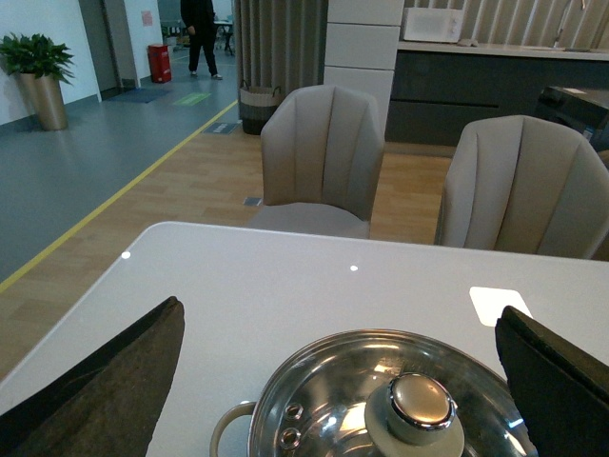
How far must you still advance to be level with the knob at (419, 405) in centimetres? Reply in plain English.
Around 8.7 cm to go.

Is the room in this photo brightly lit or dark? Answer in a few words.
Brightly lit

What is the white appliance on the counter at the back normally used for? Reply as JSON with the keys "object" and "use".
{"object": "microwave", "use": "heating food"}

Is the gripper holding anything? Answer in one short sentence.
No, the gripper's jaws are open and not holding anything.

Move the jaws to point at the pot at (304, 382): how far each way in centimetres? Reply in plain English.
0.7 cm to the left and 21.8 cm down, roughly.

